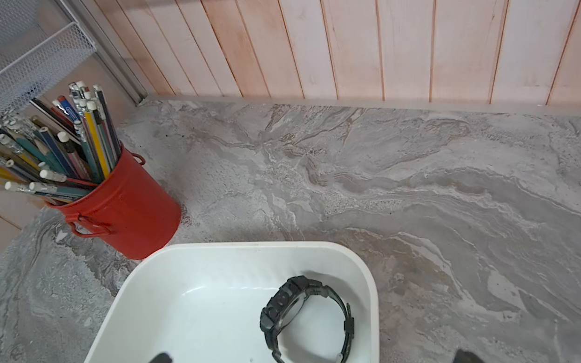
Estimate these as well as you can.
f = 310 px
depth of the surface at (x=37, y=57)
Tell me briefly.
Maybe 0.526 m.
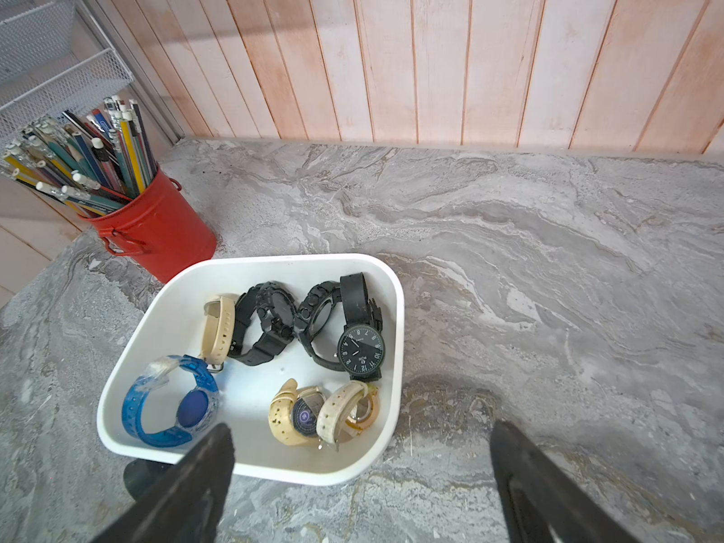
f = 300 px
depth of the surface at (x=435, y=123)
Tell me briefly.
Maybe 0.446 m.
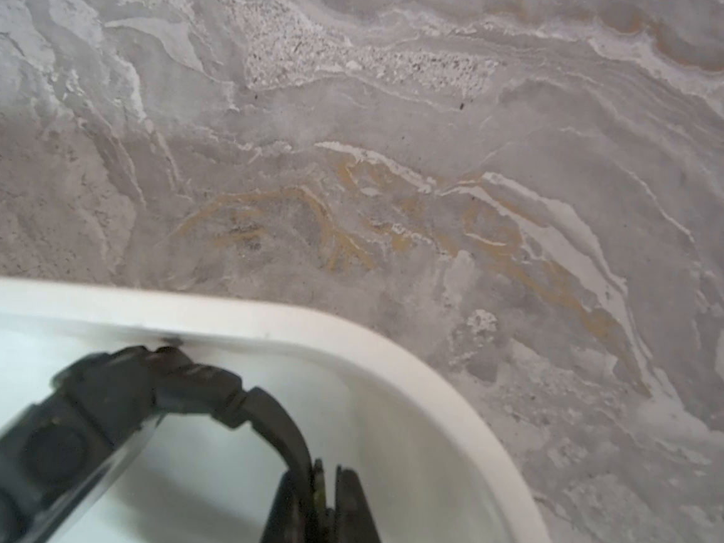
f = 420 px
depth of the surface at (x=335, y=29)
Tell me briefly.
Maybe 0.150 m.
